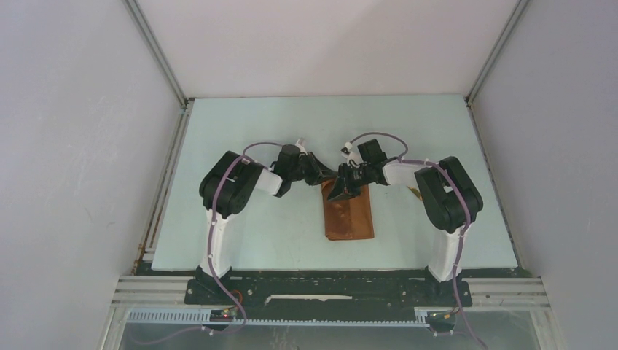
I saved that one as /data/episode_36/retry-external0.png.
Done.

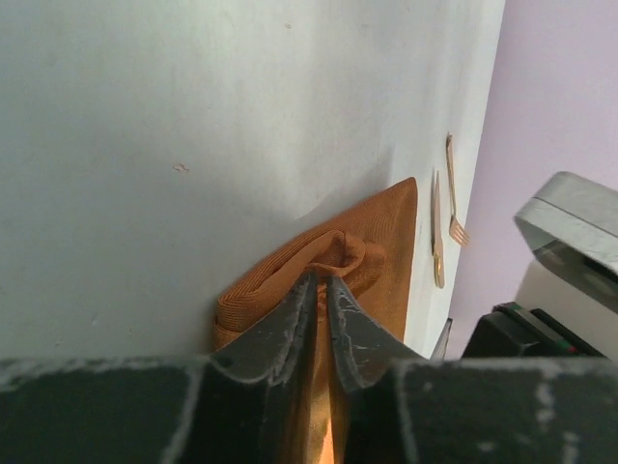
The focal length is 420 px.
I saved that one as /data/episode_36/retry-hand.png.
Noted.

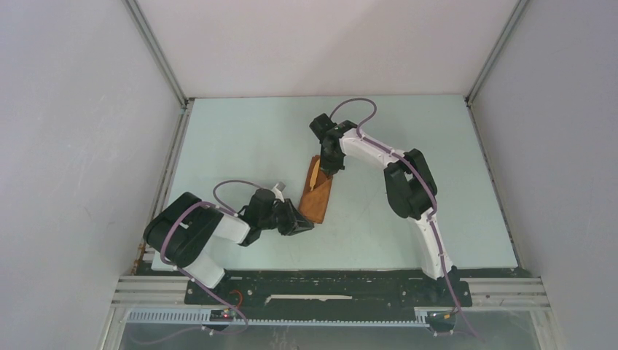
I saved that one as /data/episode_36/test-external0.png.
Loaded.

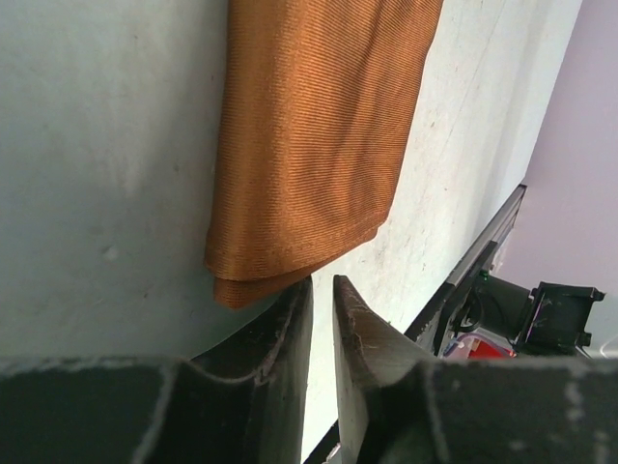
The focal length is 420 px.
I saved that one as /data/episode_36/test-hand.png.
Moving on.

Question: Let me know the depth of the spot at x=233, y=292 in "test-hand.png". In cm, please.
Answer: around 9.4 centimeters

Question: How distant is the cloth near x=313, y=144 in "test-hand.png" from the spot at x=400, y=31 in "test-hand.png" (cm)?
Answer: around 5.1 centimeters

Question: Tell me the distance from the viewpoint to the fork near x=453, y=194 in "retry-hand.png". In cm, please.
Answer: around 43.3 centimeters

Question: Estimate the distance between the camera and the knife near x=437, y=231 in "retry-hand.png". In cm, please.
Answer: around 39.2 centimeters

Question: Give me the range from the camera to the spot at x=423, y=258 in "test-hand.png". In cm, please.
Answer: around 29.0 centimeters

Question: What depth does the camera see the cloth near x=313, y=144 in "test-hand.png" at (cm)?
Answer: around 9.8 centimeters

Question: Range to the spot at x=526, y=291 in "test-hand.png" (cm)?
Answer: around 46.6 centimeters

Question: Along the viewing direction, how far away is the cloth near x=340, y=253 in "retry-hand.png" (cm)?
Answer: around 16.7 centimeters

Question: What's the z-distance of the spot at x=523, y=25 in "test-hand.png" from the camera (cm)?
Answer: around 31.1 centimeters

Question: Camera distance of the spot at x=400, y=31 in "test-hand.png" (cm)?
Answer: around 12.1 centimeters

